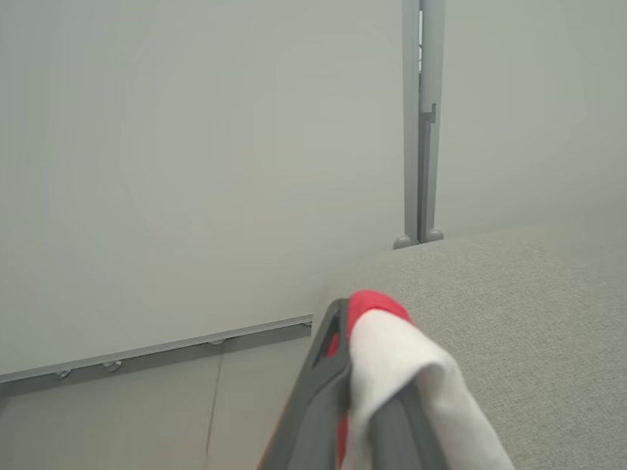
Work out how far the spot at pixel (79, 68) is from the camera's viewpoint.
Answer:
Roughly 0.618 meters.
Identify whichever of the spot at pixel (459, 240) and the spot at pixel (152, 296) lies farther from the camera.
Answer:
The more distant is the spot at pixel (152, 296).
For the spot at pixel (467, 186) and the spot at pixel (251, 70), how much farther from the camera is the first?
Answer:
I'd say 0.141 meters.
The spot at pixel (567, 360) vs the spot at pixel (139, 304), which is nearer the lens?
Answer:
The spot at pixel (567, 360), I think.
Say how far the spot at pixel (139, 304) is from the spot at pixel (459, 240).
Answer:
I get 0.643 meters.
